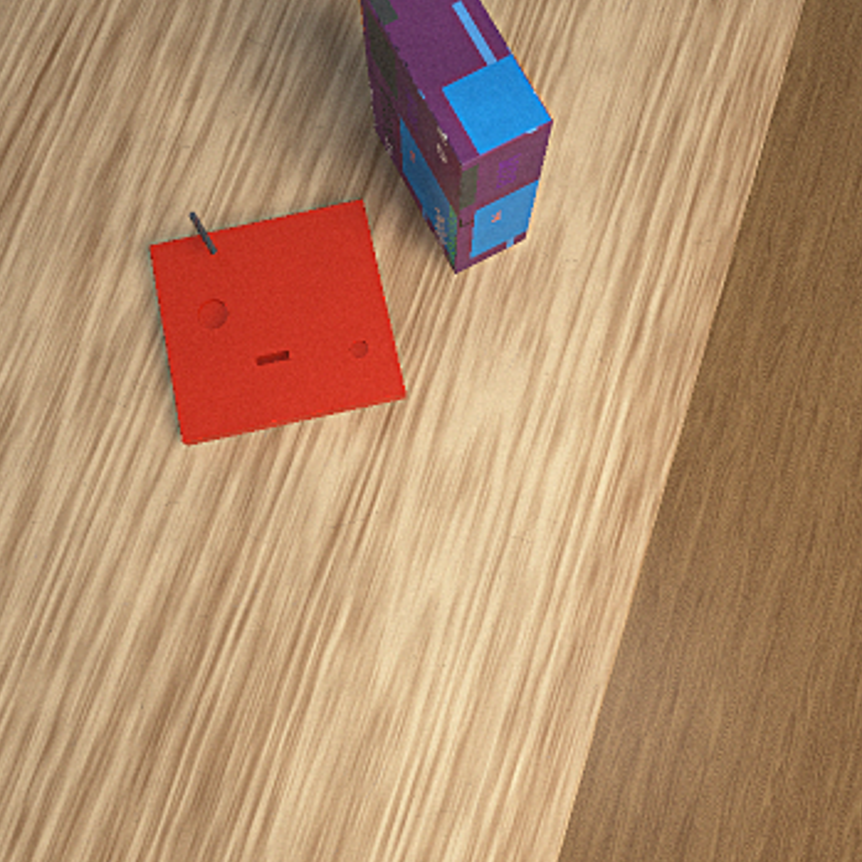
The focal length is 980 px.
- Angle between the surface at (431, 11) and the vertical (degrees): 90 degrees
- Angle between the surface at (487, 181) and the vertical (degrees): 0 degrees
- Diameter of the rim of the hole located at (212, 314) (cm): 2cm
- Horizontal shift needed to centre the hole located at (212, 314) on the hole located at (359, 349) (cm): 9cm
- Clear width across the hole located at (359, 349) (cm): 1cm
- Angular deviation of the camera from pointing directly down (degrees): 11 degrees
